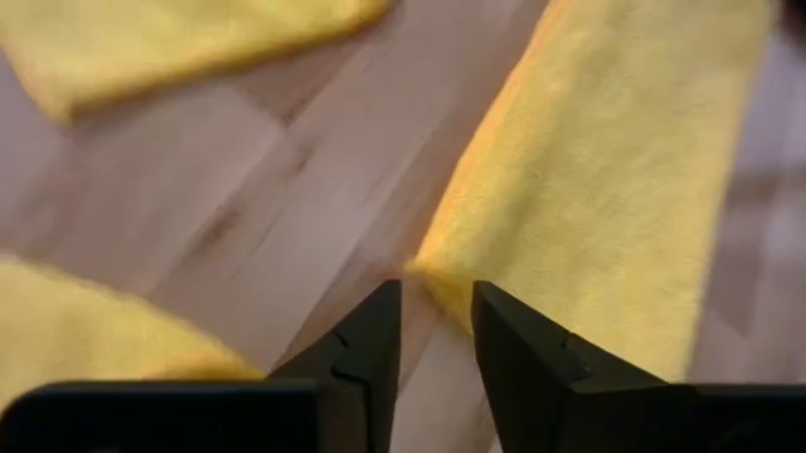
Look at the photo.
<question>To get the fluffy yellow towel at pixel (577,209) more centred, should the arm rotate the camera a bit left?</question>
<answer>no</answer>
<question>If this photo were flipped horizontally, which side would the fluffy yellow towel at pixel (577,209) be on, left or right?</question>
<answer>left</answer>
